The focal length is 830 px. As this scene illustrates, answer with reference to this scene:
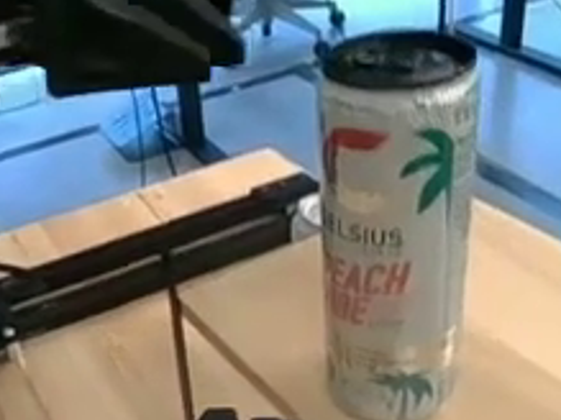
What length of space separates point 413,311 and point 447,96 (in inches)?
3.38

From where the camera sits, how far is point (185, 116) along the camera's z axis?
9.389ft

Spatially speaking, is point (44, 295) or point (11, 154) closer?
point (44, 295)

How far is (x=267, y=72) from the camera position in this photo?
3384 millimetres

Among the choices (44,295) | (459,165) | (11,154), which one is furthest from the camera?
(11,154)

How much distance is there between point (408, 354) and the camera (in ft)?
1.12

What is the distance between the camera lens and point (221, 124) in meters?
2.98

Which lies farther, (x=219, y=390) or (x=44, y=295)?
(x=44, y=295)

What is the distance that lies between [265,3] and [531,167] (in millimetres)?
1497

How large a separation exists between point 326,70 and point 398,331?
0.11 metres

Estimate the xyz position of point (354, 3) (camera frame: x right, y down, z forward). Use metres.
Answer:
(0.305, -0.886, 3.797)

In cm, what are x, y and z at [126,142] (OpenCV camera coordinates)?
(-54.7, -23.5, 292.3)

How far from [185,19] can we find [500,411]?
0.709 ft

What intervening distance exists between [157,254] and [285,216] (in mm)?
126

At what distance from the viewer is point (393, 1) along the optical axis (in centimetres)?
378.1

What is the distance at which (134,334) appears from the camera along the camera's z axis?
2.198ft

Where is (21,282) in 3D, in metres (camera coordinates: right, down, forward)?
(-0.229, 0.064, 0.710)

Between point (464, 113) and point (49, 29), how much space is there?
0.17 m

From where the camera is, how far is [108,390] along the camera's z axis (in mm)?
610

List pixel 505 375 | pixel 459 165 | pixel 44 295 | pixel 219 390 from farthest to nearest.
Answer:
1. pixel 44 295
2. pixel 219 390
3. pixel 505 375
4. pixel 459 165

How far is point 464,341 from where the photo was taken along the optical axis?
41.0cm

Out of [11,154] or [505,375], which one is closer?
[505,375]

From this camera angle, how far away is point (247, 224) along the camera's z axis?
2.560 feet
